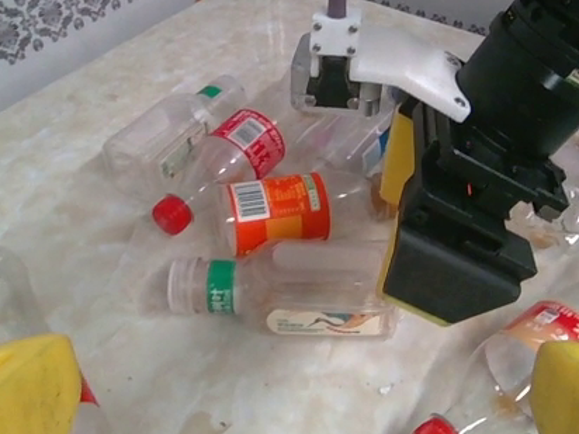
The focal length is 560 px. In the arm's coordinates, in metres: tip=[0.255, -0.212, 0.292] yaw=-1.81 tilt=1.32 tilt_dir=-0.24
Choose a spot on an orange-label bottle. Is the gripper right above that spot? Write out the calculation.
Orange-label bottle: at (273, 212)
Going straight down, the gripper lands: below the image
Offset right in the image ≈ -0.025 m
Offset up in the image ≈ 0.249 m
Image right, in the arm's axes = (cos(yaw), sin(yaw)) = (cos(-1.81), sin(-1.81)) = (-0.237, -0.972)
Image up, in the arm's axes = (-sin(yaw), cos(yaw)) = (0.972, -0.237)
Move = offset right · image right + offset up · image up = -0.025 · (-0.237, -0.972) + 0.249 · (0.972, -0.237) = (0.248, -0.035) m
Goal = tip + move = (0.255, -0.212) + (0.248, -0.035) = (0.503, -0.247) m
Distance to move = √(0.248² + (-0.035)²) = 0.250 m
Lined up (within 0.02 m)? 0.250 ≥ 0.02, so no
